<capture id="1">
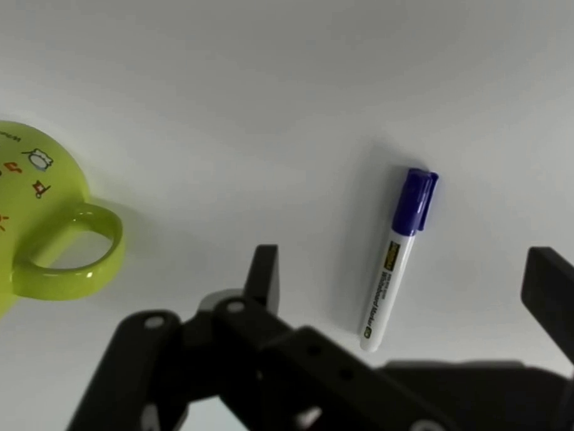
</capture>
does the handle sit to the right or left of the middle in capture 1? Left
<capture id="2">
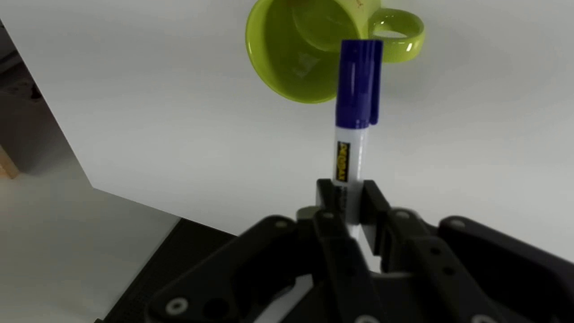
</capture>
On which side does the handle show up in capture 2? Right
